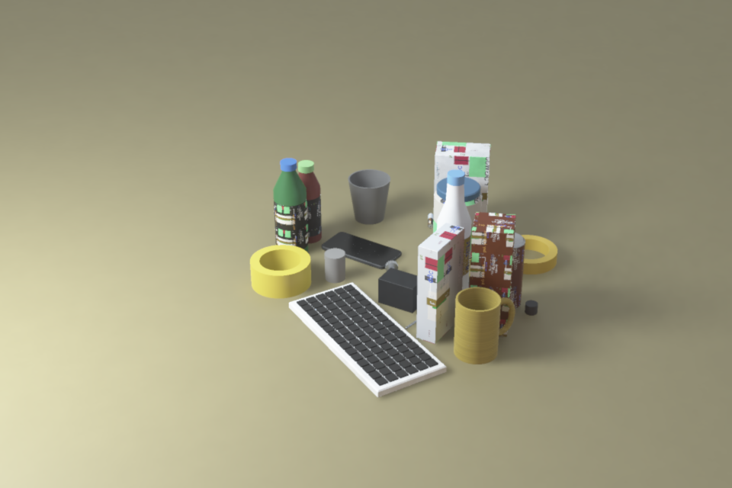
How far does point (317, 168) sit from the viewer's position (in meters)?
2.52

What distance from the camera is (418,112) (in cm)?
277.6

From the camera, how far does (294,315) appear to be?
6.605 ft

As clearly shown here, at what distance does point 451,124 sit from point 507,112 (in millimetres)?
157

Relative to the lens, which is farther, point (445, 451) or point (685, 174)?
point (685, 174)

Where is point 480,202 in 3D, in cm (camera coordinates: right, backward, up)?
(21.3, -213.2, 7.7)

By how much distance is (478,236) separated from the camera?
1864 mm

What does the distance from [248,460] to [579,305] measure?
68.4 centimetres

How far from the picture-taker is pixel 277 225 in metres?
2.16

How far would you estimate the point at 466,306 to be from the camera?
75.02 inches

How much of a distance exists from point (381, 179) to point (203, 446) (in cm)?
78.5

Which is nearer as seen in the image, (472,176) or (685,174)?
(472,176)

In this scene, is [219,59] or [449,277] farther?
[219,59]

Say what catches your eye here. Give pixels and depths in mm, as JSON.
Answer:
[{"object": "keyboard", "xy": [367, 339], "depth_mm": 1917}, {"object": "box", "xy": [439, 281], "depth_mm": 1881}]

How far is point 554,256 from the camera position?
2.13m

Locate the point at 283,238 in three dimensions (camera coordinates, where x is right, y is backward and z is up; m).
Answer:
(-0.155, -2.162, 0.011)

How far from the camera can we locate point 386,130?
2685mm

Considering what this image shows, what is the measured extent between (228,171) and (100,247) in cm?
39.2
